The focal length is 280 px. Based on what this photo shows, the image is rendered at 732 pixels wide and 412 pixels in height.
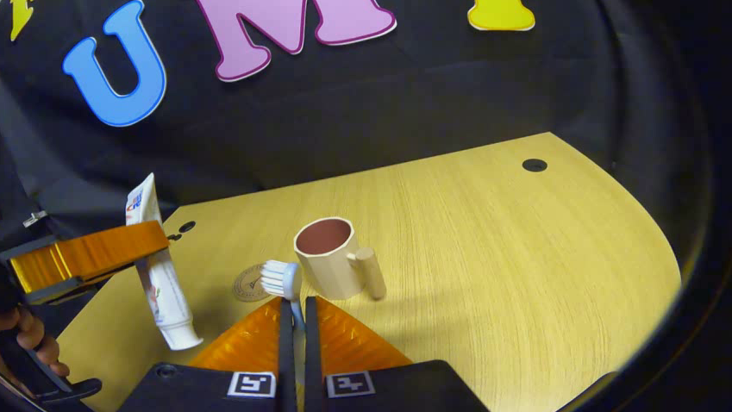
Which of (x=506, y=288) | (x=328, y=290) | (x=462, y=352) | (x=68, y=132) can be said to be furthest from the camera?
(x=68, y=132)

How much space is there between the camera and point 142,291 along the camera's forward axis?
46.1cm

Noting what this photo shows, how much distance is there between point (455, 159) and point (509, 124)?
0.163 metres

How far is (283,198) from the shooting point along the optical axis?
2.055 ft

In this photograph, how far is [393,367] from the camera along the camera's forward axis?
7.6 centimetres

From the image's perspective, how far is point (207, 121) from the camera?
0.502m

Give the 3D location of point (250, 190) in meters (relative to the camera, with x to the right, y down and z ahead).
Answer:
(-0.297, -0.044, 0.674)

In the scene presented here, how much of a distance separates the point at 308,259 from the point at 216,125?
1.375 feet

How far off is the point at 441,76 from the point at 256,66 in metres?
0.354

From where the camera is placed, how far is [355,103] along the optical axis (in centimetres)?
50.4

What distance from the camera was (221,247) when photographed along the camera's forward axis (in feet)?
1.685

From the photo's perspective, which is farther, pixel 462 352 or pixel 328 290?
pixel 328 290

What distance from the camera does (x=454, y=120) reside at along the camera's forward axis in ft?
1.768

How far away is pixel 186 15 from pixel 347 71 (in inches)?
13.69

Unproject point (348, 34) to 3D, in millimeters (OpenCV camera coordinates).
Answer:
(-10, -334, 401)

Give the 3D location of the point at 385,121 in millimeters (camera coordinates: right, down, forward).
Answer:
(46, -188, 539)

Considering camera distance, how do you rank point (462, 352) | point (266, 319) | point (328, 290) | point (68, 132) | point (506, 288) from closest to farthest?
point (266, 319)
point (462, 352)
point (506, 288)
point (328, 290)
point (68, 132)

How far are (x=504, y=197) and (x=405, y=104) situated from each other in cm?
27.1

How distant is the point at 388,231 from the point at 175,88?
1.746ft

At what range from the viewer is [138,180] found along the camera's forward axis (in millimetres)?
605

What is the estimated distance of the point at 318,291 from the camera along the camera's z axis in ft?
1.176

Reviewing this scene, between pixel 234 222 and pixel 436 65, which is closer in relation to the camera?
pixel 436 65
